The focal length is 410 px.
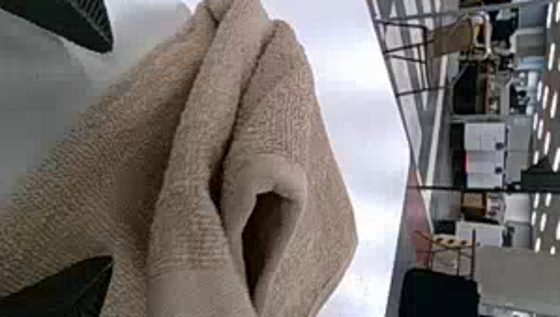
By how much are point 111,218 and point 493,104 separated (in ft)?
28.93

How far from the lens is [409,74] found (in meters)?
4.45

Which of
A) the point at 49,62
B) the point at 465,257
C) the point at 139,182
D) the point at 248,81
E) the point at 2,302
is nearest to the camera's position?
the point at 2,302

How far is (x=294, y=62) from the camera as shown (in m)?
0.23

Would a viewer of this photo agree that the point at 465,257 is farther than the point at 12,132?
Yes

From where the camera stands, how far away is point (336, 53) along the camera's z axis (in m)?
0.44

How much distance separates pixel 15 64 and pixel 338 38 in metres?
0.35

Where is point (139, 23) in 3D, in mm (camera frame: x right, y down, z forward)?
(-71, -68, 202)

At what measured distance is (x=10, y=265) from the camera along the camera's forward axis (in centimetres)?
14.6

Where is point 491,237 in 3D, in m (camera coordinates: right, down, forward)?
(3.236, 1.206, 6.239)

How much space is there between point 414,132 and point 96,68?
16.575 ft

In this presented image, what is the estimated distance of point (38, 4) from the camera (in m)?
0.13

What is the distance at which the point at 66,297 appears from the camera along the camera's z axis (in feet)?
0.48

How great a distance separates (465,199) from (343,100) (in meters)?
8.24

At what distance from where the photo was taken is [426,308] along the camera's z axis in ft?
13.40

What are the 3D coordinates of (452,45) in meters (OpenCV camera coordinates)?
(1.462, -0.956, 3.445)

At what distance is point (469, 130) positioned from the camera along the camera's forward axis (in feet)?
25.85

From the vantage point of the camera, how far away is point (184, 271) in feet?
0.53

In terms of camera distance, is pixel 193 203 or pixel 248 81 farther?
pixel 248 81

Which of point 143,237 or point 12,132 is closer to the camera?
point 12,132

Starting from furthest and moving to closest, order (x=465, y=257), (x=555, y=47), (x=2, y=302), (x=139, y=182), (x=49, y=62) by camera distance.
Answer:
(x=555, y=47)
(x=465, y=257)
(x=139, y=182)
(x=49, y=62)
(x=2, y=302)

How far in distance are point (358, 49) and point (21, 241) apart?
438mm

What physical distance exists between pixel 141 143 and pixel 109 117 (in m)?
0.02
